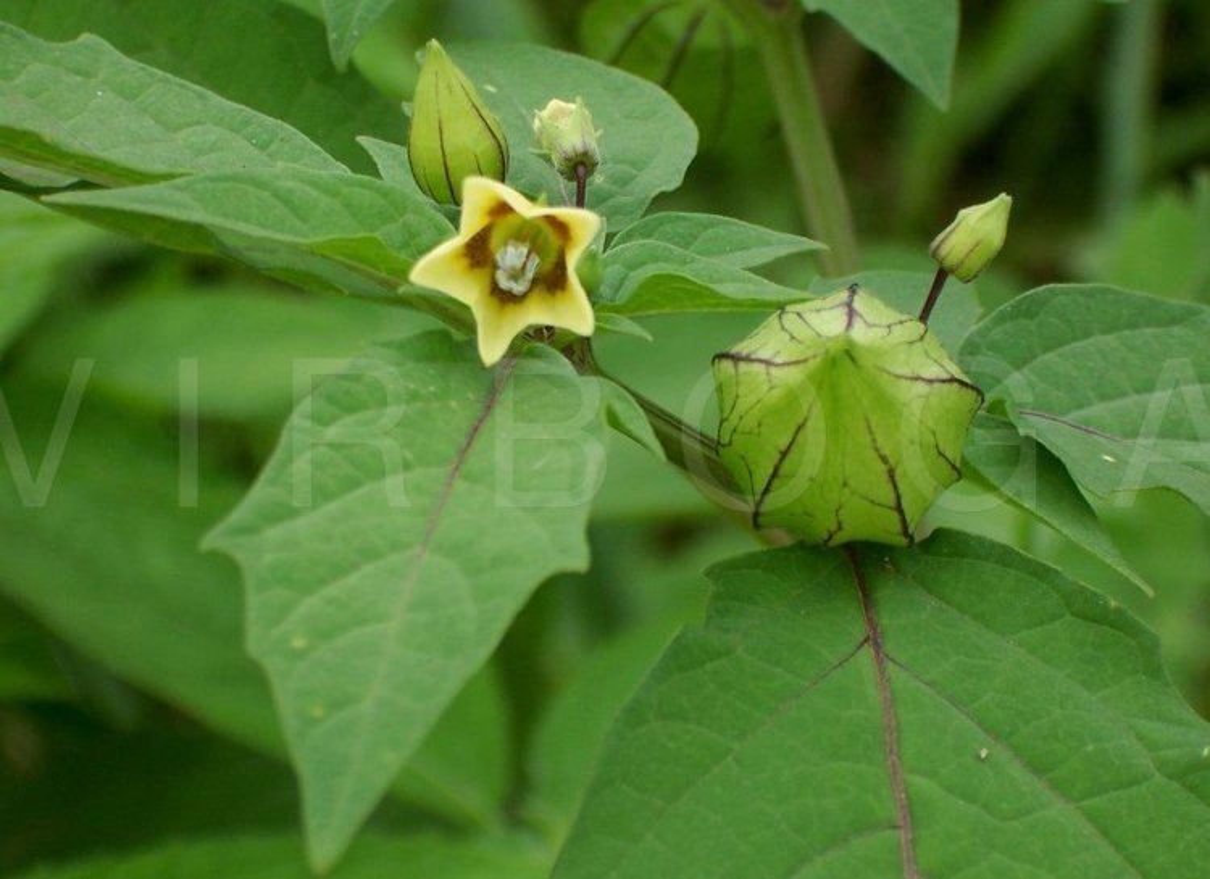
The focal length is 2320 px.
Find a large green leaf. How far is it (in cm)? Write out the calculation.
Location: (405, 550)
Endpoints: (313, 860), (507, 362)
Span in pixels = sqrt((507 - 313)^2 + (860 - 362)^2) = 534 px
Actual span: about 4.4 cm
Depth = focal length * actual span / span in pixels = 2320 * 4.4 / 534 = 19.1 cm
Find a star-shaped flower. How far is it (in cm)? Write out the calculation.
Location: (512, 265)
Endpoints: (454, 237), (591, 305)
Span in pixels = sqrt((591 - 454)^2 + (305 - 237)^2) = 153 px
Actual span: about 1.4 cm
Depth = focal length * actual span / span in pixels = 2320 * 1.4 / 153 = 21.2 cm
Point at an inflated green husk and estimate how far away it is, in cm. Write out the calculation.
Location: (841, 418)
Endpoints: (715, 370), (957, 463)
Span in pixels = sqrt((957 - 715)^2 + (463 - 370)^2) = 259 px
Actual span: about 2.4 cm
Depth = focal length * actual span / span in pixels = 2320 * 2.4 / 259 = 21.5 cm
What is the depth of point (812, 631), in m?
0.222
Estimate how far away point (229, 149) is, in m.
0.222
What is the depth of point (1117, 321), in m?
0.238
